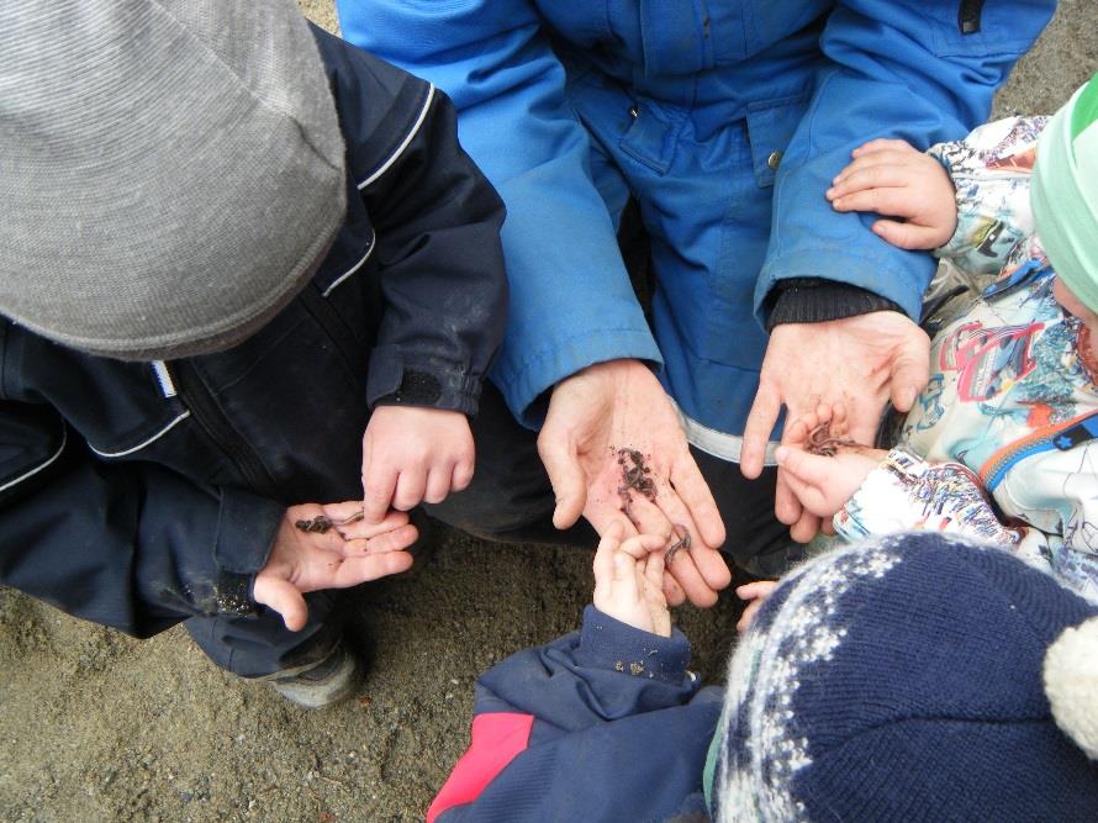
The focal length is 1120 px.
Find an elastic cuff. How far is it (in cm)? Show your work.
Position in the image: (822, 301)
Edges: (774, 302), (897, 304)
Apparent size = √((897 − 774)² + (304 − 302)²) = 123 px
Actual size ≈ 7.5 cm
Depth = focal length × actual size ÷ apparent size = 1120 × 7.5 ÷ 123 = 68.3 cm
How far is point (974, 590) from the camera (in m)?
0.434
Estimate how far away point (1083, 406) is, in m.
0.584
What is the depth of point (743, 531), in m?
0.778
